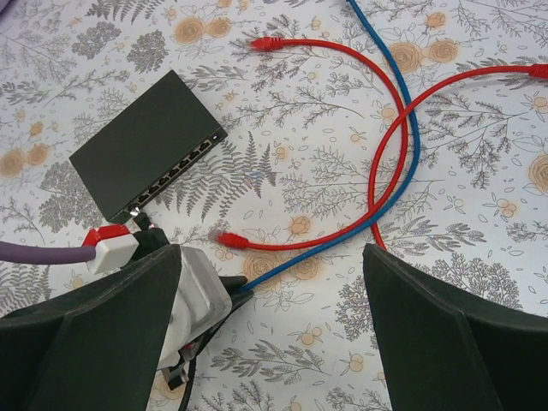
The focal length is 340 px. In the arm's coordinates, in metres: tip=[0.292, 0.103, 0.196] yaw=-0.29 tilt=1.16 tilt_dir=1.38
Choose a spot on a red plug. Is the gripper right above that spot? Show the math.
Red plug: pixel (265, 43)
Spot straight below the gripper: (315, 279)
Offset right in the picture ≈ -0.045 m
Offset up in the picture ≈ 0.262 m
Picture right, in the arm's axes = (cos(yaw), sin(yaw)) = (cos(-0.29), sin(-0.29)) = (0.958, -0.286)
Picture up, in the arm's axes = (-sin(yaw), cos(yaw)) = (0.286, 0.958)
Move = offset right · picture right + offset up · picture up = -0.045 · (0.958, -0.286) + 0.262 · (0.286, 0.958) = (0.032, 0.264) m
New position = tip + move = (0.292, 0.103) + (0.032, 0.264) = (0.324, 0.367) m
Distance to move = √(0.032² + 0.264²) = 0.266 m
Lined up (within 0.02 m)? 0.266 ≥ 0.02, so no
